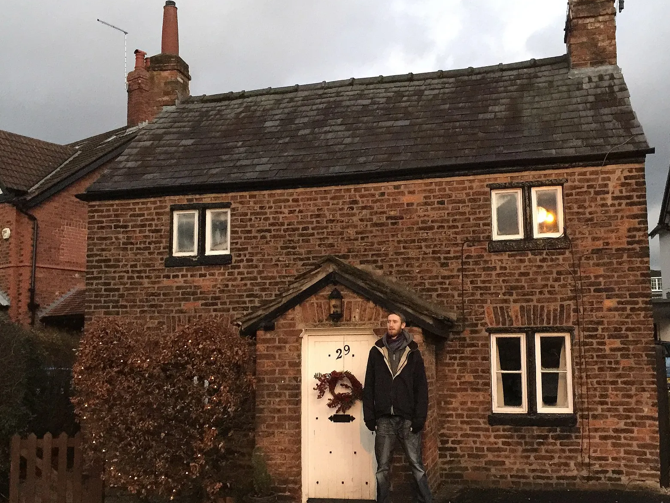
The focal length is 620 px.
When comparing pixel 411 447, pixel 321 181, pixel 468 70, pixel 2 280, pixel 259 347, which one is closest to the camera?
pixel 411 447

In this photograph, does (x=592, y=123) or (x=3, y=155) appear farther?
(x=3, y=155)

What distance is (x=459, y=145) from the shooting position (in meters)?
9.55

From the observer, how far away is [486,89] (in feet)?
36.0

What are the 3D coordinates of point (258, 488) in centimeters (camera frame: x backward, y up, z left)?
(-754, -290, 94)

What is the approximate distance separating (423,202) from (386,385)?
3.39m

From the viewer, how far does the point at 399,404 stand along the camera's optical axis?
6.74 meters

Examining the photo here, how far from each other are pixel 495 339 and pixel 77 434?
18.5 ft

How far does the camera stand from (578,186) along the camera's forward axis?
8669mm

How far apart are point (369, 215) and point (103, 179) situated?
15.8 feet

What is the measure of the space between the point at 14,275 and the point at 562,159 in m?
14.5

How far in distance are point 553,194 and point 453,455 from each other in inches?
157

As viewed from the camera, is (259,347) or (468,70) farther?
(468,70)

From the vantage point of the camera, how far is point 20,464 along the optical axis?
854 centimetres

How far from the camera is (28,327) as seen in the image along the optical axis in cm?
1646

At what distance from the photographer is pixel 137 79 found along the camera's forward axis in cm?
2113

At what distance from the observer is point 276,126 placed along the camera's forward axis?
457 inches

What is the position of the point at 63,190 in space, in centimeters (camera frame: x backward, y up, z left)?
(-1827, 175, 775)

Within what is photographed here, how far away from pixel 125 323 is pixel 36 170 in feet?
42.1

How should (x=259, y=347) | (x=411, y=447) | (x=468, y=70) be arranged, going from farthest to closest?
(x=468, y=70), (x=259, y=347), (x=411, y=447)

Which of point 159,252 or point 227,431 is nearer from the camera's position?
point 227,431

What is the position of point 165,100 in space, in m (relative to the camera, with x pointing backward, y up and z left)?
(-13.48, 3.20, 3.58)

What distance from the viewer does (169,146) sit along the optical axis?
11.7 meters
